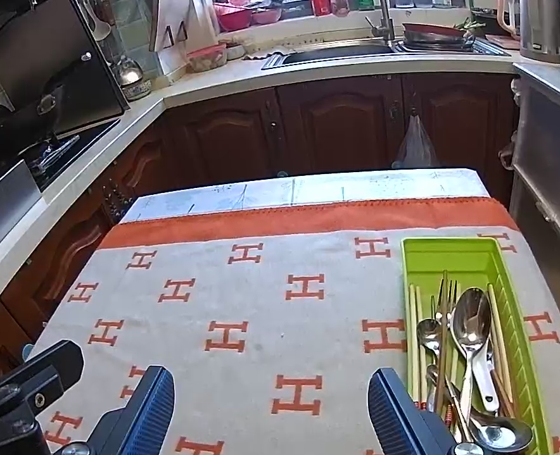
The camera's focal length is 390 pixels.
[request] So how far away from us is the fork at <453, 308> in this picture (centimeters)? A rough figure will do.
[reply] 37
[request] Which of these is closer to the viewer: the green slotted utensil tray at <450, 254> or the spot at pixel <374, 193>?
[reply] green slotted utensil tray at <450, 254>
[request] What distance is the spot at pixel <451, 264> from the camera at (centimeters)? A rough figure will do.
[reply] 43
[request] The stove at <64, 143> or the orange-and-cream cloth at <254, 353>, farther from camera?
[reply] stove
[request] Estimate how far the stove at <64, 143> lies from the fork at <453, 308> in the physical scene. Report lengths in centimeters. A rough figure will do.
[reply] 99
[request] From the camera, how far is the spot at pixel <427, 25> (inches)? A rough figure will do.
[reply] 44
